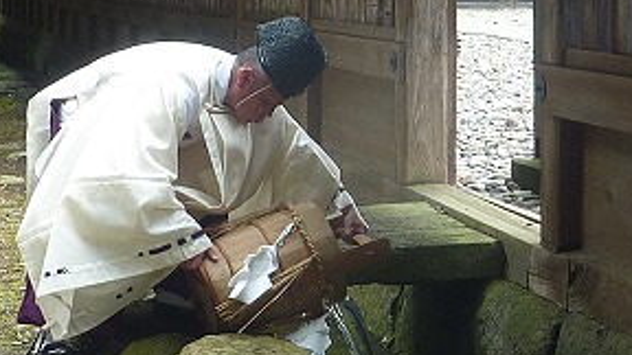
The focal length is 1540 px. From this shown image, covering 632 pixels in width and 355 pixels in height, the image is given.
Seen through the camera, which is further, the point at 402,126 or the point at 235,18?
the point at 235,18

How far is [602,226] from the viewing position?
638cm

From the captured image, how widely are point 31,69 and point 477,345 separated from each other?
64.9ft

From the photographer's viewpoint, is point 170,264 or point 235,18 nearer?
point 170,264

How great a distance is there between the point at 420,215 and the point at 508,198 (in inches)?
107

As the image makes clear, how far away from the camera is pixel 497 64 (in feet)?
72.7

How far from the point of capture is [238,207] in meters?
6.60

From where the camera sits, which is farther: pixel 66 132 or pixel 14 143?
pixel 14 143

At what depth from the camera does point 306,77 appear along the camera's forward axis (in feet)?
19.7

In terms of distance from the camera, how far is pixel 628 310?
599 cm

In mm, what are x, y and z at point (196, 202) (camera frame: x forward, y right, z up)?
(6371, -492, -103)

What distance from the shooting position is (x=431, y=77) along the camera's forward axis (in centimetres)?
834

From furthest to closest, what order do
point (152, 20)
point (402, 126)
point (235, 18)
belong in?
point (152, 20), point (235, 18), point (402, 126)

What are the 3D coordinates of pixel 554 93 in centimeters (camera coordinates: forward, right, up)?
(649, 101, 36)

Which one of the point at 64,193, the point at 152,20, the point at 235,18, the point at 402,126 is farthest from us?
the point at 152,20

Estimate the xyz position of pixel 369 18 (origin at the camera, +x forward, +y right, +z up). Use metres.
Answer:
(9.04, 0.32, 0.94)

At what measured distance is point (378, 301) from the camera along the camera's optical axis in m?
8.70

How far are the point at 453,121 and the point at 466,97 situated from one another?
30.9 feet

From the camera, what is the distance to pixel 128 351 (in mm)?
6424

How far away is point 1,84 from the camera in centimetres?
2317

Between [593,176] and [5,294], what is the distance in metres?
3.37

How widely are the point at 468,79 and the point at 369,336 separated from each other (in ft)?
40.2

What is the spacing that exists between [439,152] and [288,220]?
8.29 ft
